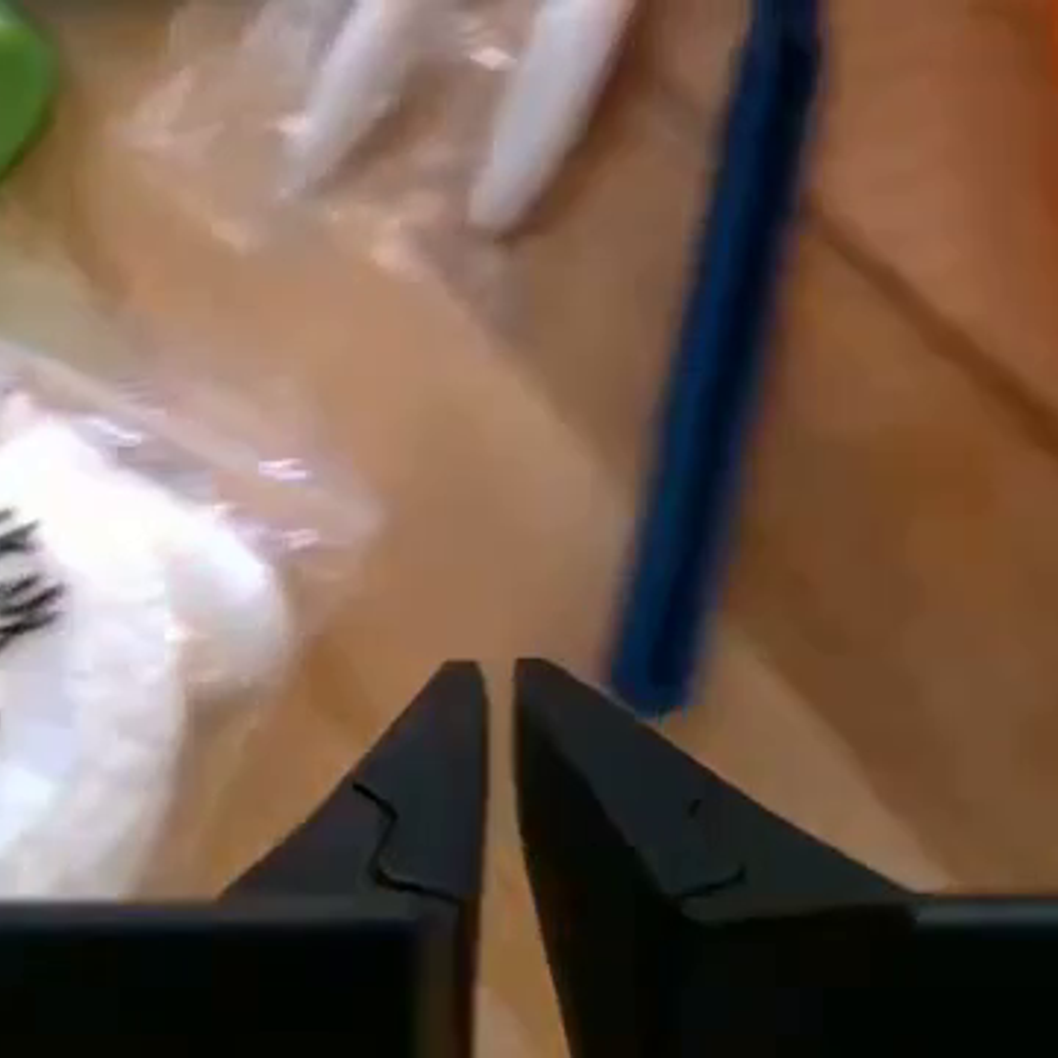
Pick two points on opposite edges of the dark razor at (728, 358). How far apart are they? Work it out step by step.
Actual size ≈ 1.1 cm
Edge pixels: (675, 348), (762, 365)
Apparent size = sqrt((762 - 675)^2 + (365 - 348)^2) = 89 px
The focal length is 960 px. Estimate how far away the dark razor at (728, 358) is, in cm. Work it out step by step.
Distance from the camera = focal length * actual size / apparent size = 960 * 1.1 / 89 = 11.9 cm
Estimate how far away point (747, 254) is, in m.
0.12
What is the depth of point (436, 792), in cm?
7.2
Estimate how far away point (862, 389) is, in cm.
11.7
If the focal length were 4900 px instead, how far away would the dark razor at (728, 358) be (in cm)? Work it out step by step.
Distance from the camera = focal length * actual size / apparent size = 4900 * 1.1 / 89 = 60.6 cm
